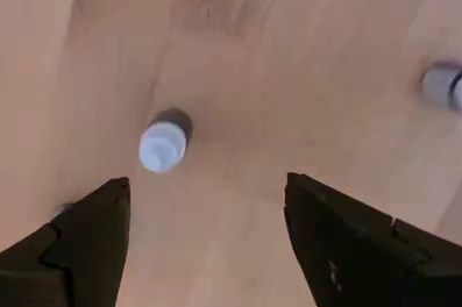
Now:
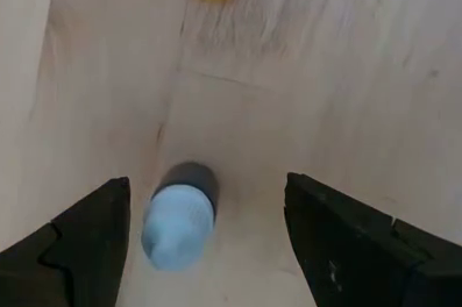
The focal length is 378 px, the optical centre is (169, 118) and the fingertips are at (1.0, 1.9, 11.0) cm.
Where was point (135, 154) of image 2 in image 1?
[134, 101]
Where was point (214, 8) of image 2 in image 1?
out of view
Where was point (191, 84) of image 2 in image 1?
[177, 53]
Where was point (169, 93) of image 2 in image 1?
[161, 59]
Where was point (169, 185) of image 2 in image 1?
[158, 123]
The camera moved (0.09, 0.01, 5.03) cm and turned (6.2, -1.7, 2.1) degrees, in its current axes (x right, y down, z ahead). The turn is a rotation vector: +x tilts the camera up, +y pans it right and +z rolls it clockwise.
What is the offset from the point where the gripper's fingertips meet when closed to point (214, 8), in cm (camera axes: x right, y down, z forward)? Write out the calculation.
Match in image 1: out of view, so can't triangulate
Depth ≈ 11.5 cm
Right of the camera = (x - centre x) · depth / focal length = (214 - 169) · 11.5 / 378 = 1.4 cm
Down from the camera = (y - centre y) · depth / focal length = (8 - 118) · 11.5 / 378 = -3.3 cm
Offset = (right, down, depth) - fingertips = (1.4, -3.3, 11.5) - (1.0, 1.9, 11.0) = (0.4, -5.2, 0.5) cm
Between the fingers? no
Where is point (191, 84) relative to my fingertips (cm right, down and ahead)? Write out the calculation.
Match in image 1: (177, 53)
Lens distortion: small
Without the rotation = (177, 53) rotated by (-6.2, 1.7, -2.1) degrees = (186, 94)
Parallax in y = 94 - 84 = 10 px
Pixels from centre = 94 - 118 = -24 px
Depth = (focal length · move down - pixels from centre · move ahead) / parallax = (378 · 0.01 - (-24) · 5.03) / 10 = (3.78 - (-120.72)) / 10 = 124.5 / 10 = 12.4 cm
Right of the camera = (x - centre x) · depth / focal length = (191 - 169) · 12.4 / 378 = 0.7 cm
Down from the camera = (y - centre y) · depth / focal length = (84 - 118) · 12.4 / 378 = -1.1 cm
Offset = (right, down, depth) - fingertips = (0.7, -1.1, 12.4) - (1.0, 1.9, 11.0) = (-0.3, -3.0, 1.4) cm
Between the fingers? no
